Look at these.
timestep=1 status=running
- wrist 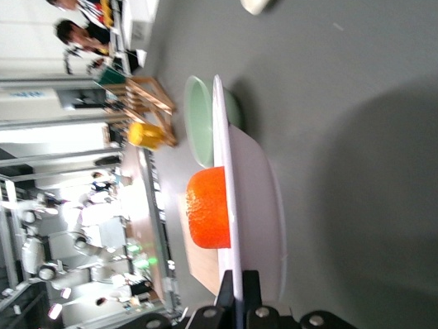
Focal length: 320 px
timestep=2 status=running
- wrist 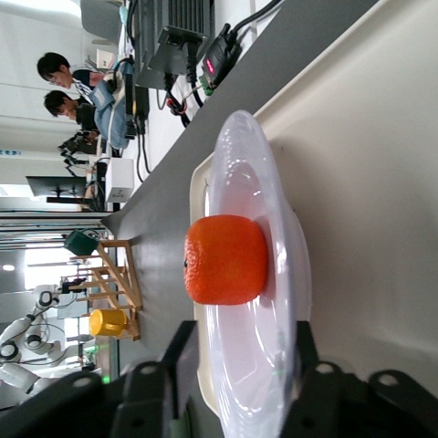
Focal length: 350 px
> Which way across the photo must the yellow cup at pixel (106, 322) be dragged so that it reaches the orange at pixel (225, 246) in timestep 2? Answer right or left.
right
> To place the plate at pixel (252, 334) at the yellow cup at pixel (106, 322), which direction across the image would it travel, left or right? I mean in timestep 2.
left
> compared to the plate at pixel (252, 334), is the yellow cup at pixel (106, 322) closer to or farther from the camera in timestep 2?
farther
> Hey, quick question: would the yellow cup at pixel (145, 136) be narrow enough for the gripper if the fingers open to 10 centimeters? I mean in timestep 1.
yes
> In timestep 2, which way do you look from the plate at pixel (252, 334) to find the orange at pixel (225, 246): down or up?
up
